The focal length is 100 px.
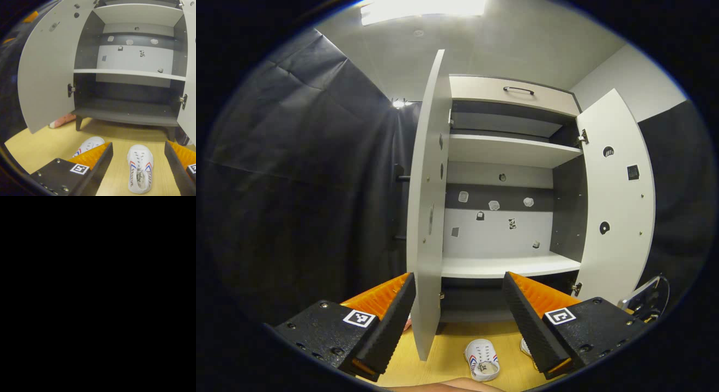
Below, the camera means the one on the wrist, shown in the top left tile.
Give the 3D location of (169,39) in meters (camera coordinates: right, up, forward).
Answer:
(0.398, 0.446, 0.430)

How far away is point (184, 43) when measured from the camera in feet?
0.876

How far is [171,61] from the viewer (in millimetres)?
467

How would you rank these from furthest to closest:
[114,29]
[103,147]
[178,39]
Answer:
[114,29] > [178,39] > [103,147]

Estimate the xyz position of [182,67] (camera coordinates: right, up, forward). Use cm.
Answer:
(35.2, 16.4, 31.4)

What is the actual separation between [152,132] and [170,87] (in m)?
0.327

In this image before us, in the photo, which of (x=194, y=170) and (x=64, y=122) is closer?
(x=194, y=170)

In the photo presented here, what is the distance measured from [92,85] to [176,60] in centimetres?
52.9

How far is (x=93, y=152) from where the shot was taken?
11.8cm

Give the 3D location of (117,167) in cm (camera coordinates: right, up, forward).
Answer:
(3.9, -26.4, 26.7)

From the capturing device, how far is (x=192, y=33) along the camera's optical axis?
0.167 meters

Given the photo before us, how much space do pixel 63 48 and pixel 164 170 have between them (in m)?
0.612

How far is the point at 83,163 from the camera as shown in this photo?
0.092 metres

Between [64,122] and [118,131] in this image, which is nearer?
[118,131]

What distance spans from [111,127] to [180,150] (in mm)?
455

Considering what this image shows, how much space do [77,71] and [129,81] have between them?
32.7 centimetres

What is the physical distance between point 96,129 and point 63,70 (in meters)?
0.351

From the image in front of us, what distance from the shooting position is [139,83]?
574mm

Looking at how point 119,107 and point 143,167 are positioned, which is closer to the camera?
point 143,167

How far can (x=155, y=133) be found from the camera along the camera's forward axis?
0.426m

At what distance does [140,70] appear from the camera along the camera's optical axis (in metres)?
0.569

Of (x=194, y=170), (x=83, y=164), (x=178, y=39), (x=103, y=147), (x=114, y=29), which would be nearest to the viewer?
(x=194, y=170)

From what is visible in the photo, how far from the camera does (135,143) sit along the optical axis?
37.7cm
